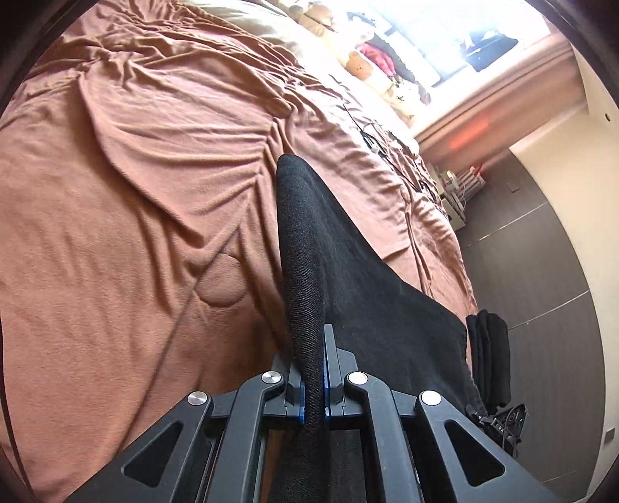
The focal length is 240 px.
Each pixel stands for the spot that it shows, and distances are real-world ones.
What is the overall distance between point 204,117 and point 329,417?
1.243 feet

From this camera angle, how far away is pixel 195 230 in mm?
201

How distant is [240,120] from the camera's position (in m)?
0.321

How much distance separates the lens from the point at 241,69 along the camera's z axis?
336 mm

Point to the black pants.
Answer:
(348, 271)

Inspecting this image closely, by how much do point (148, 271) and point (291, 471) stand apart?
0.572ft

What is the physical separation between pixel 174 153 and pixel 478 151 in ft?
6.404

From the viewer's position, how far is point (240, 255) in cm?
23.1

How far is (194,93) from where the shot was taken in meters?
0.275

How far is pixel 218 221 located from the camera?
8.93 inches

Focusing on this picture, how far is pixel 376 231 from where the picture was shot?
42.9 centimetres

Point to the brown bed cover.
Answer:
[135,232]

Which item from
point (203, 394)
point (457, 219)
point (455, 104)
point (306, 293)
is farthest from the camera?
point (457, 219)

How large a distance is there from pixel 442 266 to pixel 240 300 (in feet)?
1.971

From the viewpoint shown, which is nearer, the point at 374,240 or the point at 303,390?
the point at 303,390

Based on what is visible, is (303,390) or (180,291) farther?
(180,291)

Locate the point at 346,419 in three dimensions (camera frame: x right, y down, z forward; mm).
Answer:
(12, 50, 67)

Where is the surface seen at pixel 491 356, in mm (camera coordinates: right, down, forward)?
(534, 262, 512)

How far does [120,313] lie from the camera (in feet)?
0.446
